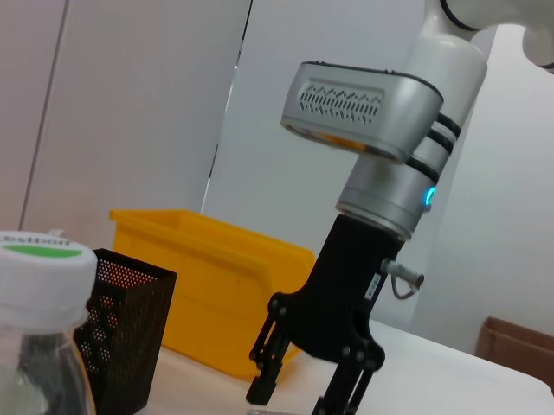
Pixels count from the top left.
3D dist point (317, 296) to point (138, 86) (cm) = 44.1
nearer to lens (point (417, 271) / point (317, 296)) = point (317, 296)
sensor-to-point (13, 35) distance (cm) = 50.4
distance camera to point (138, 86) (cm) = 69.6
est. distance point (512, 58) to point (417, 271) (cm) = 199.3
